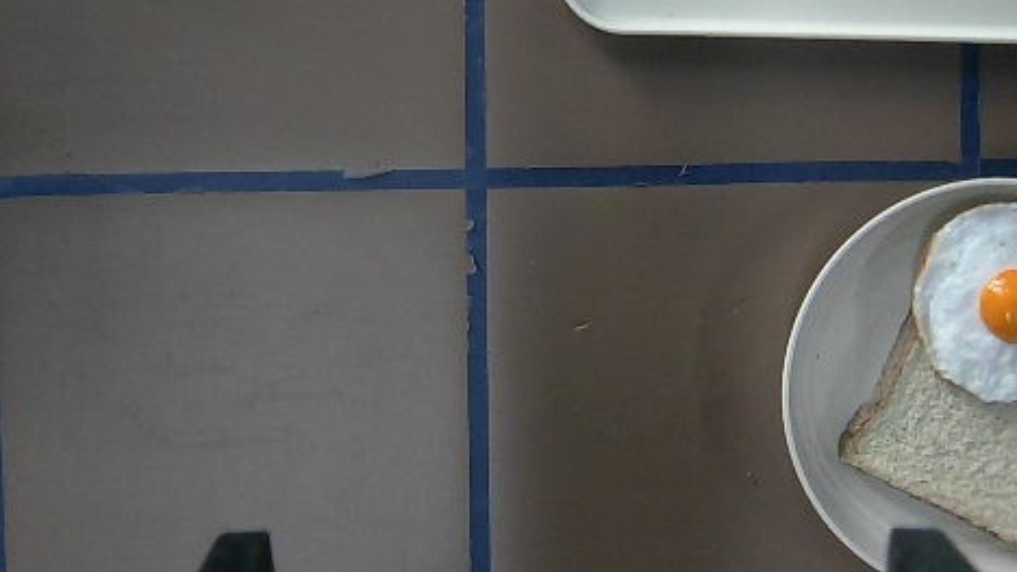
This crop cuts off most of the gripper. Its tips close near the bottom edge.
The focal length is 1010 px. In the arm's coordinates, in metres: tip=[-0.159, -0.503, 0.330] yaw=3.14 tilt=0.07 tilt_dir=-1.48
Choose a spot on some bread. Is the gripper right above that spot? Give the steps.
Bread: at (1000, 464)
Going straight down, the gripper lands at: (523, 286)
Error right in the image ≈ 0.226 m
Error up in the image ≈ -0.085 m
Image right, in the arm's axes = (cos(yaw), sin(yaw)) = (cos(3.14), sin(3.14)) = (-1.000, 0.002)
Image up, in the arm's axes = (-sin(yaw), cos(yaw)) = (-0.002, -1.000)
Move = error right · image right + error up · image up = 0.226 · (-1.000, 0.002) + (-0.085) · (-0.002, -1.000) = (-0.226, 0.085) m
Target = tip + move = (-0.159, -0.503) + (-0.226, 0.085) = (-0.385, -0.418) m
Length of the move = √((-0.226)² + 0.085²) = 0.241 m
Lined up (within 0.02 m)? 0.241 ≥ 0.02, so no
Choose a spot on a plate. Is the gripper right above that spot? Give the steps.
Plate: at (850, 312)
Going straight down, the gripper lands at: (523, 286)
Error right in the image ≈ 0.159 m
Error up in the image ≈ -0.013 m
Image right, in the arm's axes = (cos(yaw), sin(yaw)) = (cos(3.14), sin(3.14)) = (-1.000, 0.002)
Image up, in the arm's axes = (-sin(yaw), cos(yaw)) = (-0.002, -1.000)
Move = error right · image right + error up · image up = 0.159 · (-1.000, 0.002) + (-0.013) · (-0.002, -1.000) = (-0.159, 0.013) m
Target = tip + move = (-0.159, -0.503) + (-0.159, 0.013) = (-0.318, -0.490) m
Length of the move = √((-0.159)² + 0.013²) = 0.160 m
Lined up (within 0.02 m)? 0.160 ≥ 0.02, so no
